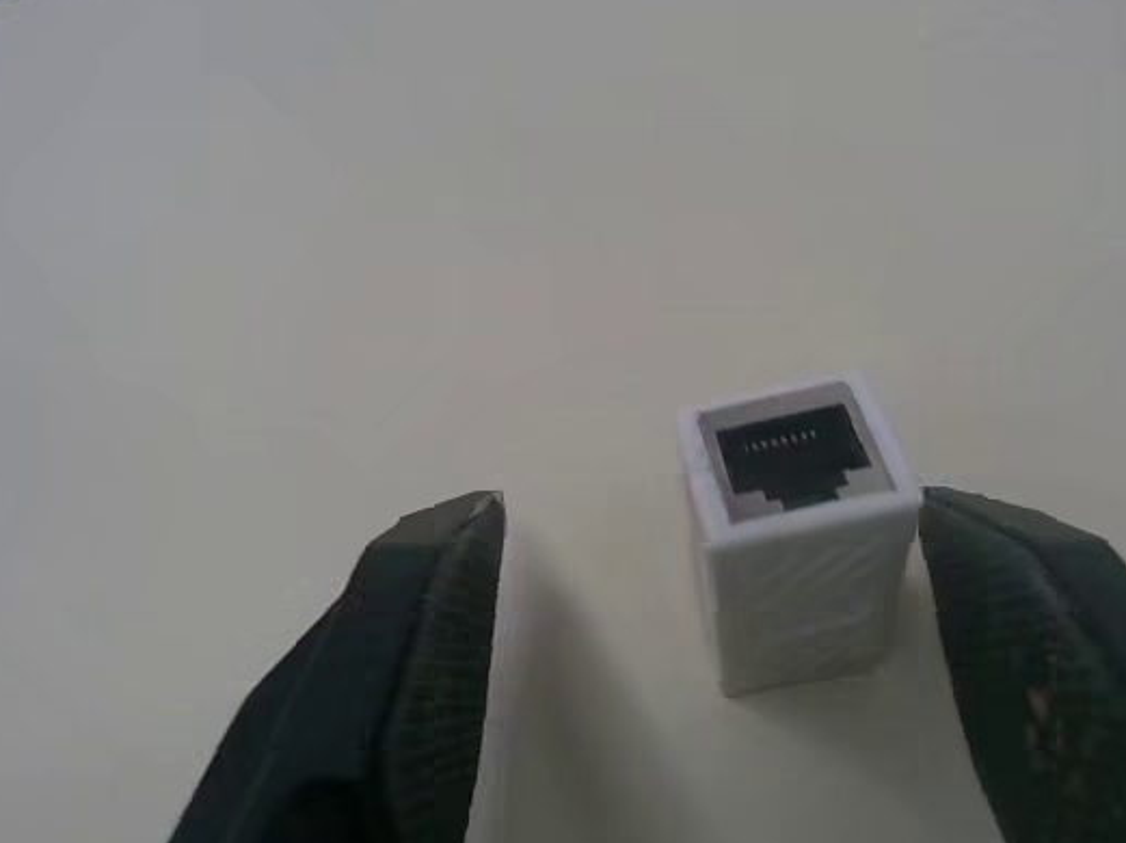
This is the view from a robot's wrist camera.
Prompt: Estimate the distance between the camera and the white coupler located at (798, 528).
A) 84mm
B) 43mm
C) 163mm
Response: A)

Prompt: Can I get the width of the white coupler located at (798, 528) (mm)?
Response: 22mm.

